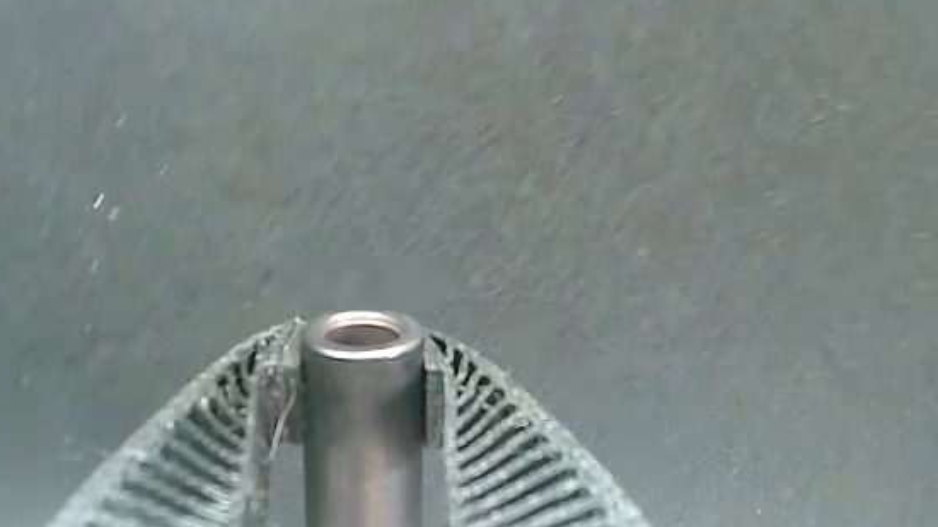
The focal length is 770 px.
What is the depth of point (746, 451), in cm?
22.6
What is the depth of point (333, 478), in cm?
12.2
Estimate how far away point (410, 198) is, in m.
0.205
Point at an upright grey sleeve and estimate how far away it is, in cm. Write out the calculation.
Location: (360, 452)
Edges: (302, 440), (425, 440)
Apparent size = 425 − 302 = 123 px
Actual size ≈ 2.0 cm
Depth = focal length × actual size ÷ apparent size = 770 × 2.0 ÷ 123 = 12.5 cm
